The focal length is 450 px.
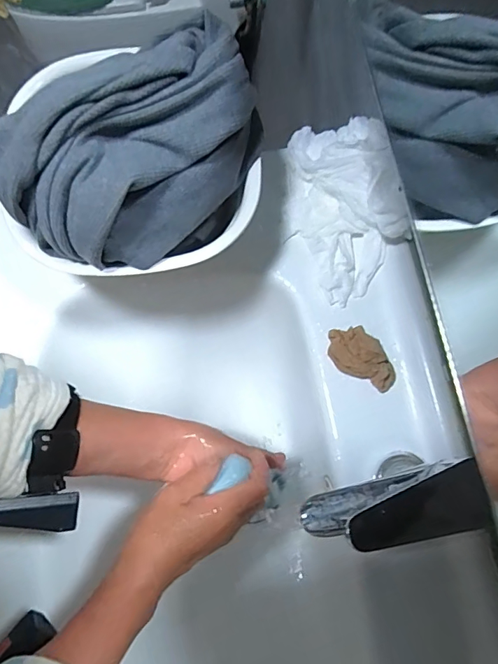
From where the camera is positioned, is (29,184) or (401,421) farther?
(401,421)

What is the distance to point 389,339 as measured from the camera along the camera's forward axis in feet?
1.589

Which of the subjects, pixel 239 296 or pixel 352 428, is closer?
pixel 352 428

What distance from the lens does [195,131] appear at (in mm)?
365

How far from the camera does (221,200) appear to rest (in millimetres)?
415

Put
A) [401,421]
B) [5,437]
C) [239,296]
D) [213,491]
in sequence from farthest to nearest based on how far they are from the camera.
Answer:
[239,296], [401,421], [213,491], [5,437]

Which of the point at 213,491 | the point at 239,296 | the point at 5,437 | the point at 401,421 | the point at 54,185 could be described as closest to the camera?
the point at 5,437

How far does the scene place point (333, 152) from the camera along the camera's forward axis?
0.512 metres

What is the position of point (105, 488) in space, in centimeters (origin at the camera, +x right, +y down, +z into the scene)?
(-15.9, 17.4, 50.3)

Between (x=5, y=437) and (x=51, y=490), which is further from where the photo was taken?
(x=51, y=490)

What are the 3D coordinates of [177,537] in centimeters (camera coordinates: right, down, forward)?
(-5.6, 16.1, 35.4)

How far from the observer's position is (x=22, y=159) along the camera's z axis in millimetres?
332

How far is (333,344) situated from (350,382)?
4.9cm

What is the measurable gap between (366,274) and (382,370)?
0.112 metres

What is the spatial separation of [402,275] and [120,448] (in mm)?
334

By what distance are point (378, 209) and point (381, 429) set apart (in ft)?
0.744

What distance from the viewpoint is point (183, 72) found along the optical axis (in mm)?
346

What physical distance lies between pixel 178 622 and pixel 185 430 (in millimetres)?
218

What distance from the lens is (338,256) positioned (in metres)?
0.499

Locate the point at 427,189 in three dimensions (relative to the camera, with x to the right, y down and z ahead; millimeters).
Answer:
(159, -126, 403)

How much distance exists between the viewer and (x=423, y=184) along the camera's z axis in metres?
0.402

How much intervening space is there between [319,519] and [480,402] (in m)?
0.217

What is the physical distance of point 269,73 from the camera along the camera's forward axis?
118.3cm
